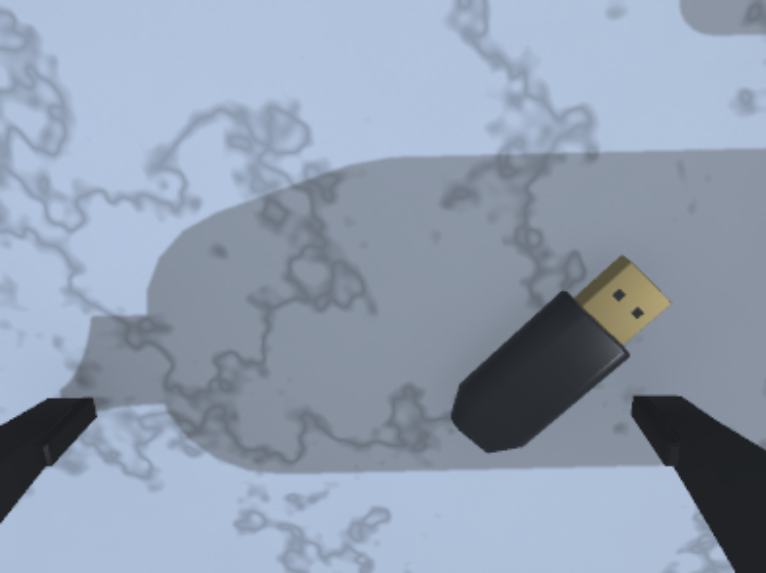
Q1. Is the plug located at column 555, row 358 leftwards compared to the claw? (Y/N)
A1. N

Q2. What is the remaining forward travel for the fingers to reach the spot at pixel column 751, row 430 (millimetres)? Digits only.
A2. 5

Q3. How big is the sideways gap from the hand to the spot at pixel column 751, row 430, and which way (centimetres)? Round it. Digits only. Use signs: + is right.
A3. +8

